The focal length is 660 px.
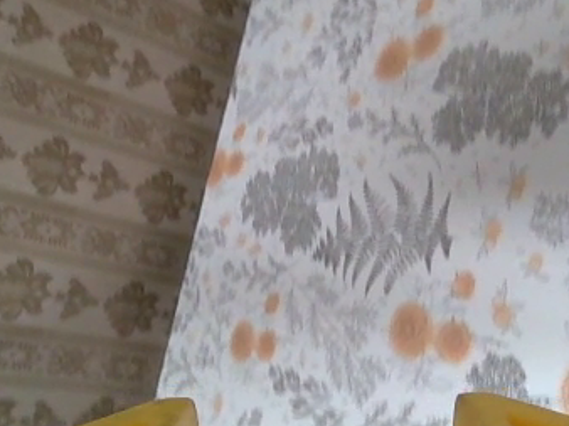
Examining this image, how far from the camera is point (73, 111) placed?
76.9 centimetres

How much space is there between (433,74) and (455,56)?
24 millimetres

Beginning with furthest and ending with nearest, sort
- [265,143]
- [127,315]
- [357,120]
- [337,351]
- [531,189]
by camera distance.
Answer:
[127,315] > [265,143] > [357,120] > [337,351] > [531,189]

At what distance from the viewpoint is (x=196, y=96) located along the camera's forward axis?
858mm

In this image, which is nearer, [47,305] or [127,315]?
[47,305]

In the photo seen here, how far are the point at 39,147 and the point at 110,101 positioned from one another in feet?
0.33

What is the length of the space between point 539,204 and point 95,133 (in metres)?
0.54

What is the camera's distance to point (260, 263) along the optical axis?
0.67 meters

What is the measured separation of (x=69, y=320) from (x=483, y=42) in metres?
0.56

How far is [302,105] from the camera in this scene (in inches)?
26.55

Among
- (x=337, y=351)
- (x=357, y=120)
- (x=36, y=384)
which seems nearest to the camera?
(x=337, y=351)

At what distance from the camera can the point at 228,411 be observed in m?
0.65

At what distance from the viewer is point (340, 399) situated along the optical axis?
1.747ft

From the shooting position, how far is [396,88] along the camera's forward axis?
56.6 centimetres

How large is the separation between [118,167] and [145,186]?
0.136ft

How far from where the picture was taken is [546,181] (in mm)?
428

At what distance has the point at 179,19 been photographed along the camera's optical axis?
83.8 centimetres

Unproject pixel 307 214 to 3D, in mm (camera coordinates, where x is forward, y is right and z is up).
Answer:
(623, 22, -1)

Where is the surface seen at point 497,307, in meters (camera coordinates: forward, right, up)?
(0.436, 0.142, -0.063)

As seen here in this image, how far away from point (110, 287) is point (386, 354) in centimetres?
41.6

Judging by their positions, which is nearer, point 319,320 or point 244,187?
point 319,320

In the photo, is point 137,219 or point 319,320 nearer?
point 319,320

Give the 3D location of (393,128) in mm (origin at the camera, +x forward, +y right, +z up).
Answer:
(557, 93, 72)
